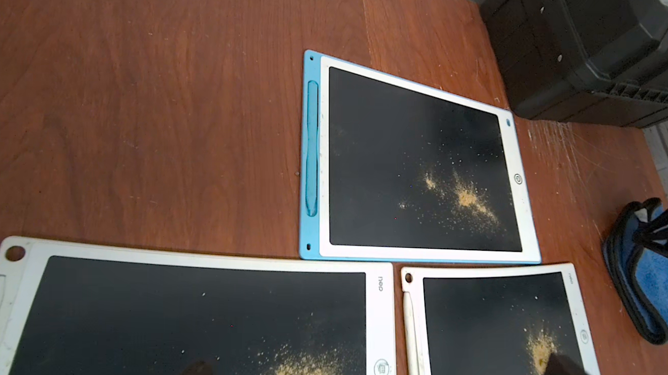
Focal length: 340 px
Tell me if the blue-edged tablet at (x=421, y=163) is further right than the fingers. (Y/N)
Y
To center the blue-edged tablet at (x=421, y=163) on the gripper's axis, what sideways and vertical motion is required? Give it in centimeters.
right: 4.0 centimeters, down: 6.2 centimeters
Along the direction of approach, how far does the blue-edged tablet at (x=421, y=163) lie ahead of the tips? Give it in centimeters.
26.0 centimeters
